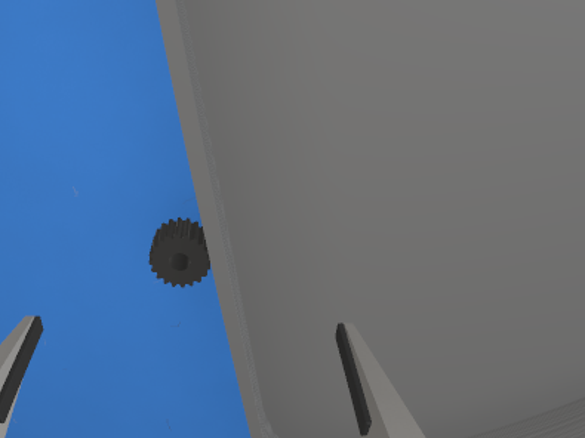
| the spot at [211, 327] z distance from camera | 185 mm. |
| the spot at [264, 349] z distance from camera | 189 mm. |
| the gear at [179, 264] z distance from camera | 161 mm. |
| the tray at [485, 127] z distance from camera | 159 mm. |
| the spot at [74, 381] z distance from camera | 191 mm. |
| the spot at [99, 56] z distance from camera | 134 mm. |
